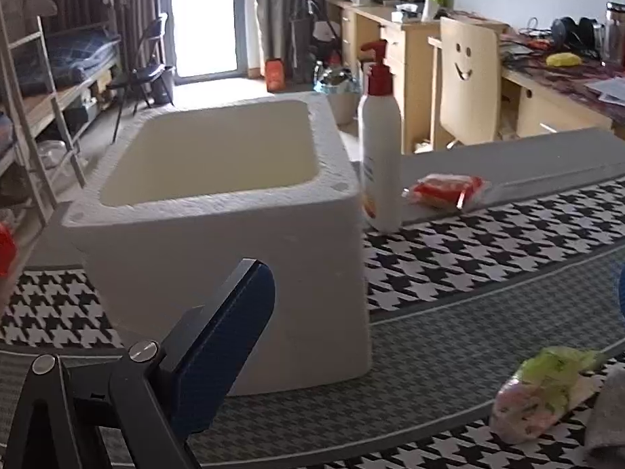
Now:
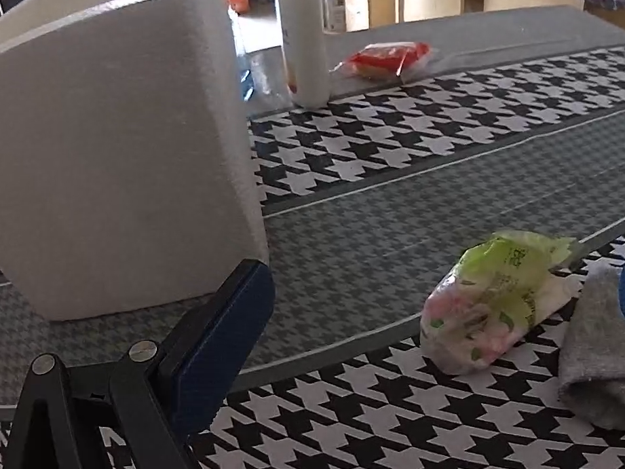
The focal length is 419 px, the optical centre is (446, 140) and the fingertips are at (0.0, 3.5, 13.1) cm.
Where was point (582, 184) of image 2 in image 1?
[605, 305]
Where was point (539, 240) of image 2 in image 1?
[574, 353]
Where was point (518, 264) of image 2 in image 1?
[559, 370]
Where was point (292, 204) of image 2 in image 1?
[382, 317]
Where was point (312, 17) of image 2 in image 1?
[396, 160]
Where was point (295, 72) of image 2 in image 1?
[375, 202]
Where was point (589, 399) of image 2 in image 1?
[606, 459]
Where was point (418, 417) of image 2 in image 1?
out of view
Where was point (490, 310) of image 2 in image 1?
[540, 401]
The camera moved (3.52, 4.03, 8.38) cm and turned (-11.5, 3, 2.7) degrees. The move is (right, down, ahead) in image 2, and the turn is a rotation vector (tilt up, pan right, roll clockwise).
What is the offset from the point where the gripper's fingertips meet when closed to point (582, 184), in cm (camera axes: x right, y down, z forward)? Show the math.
Same point in image 1: (605, 305)
Lens distortion: too large to triangulate
Estimated depth ≈ 28.4 cm
Right of the camera ≈ 9.6 cm
Down from the camera ≈ 3.1 cm
From the fingertips = (right, down, depth) - fingertips = (9.6, 3.1, 28.4) - (0.0, 3.5, 13.1) = (9.6, -0.4, 15.3) cm
Between the fingers? no
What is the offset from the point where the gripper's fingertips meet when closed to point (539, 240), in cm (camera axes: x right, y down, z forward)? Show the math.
Same point in image 1: (574, 353)
Lens distortion: too large to triangulate
Estimated depth ≈ 20.1 cm
Right of the camera ≈ 4.7 cm
Down from the camera ≈ 5.0 cm
From the fingertips = (right, down, depth) - fingertips = (4.7, 5.0, 20.1) - (0.0, 3.5, 13.1) = (4.7, 1.5, 7.0) cm
Between the fingers? no
